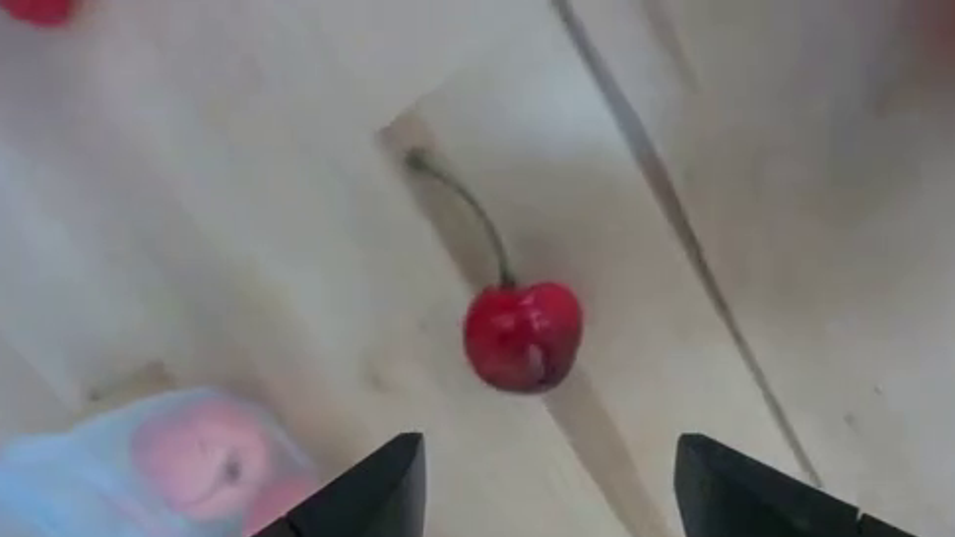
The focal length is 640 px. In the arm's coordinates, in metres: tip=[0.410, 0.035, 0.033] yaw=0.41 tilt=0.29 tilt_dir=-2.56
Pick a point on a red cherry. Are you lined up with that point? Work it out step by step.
Red cherry: pixel (524, 337)
Spot straight below the gripper: (603, 376)
Error right in the image ≈ -0.014 m
Error up in the image ≈ 0.015 m
Image right, in the arm's axes = (cos(yaw), sin(yaw)) = (cos(0.41), sin(0.41)) = (0.917, 0.399)
Image up, in the arm's axes = (-sin(yaw), cos(yaw)) = (-0.399, 0.917)
Move = error right × image right + error up × image up = -0.014 × (0.917, 0.399) + 0.015 × (-0.399, 0.917) = (-0.019, 0.008) m
New position = tip + move = (0.410, 0.035) + (-0.019, 0.008) = (0.391, 0.043) m
Distance to move = √((-0.019)² + 0.008²) = 0.021 m
Lined up (within 0.02 m)? 0.021 ≥ 0.02, so no
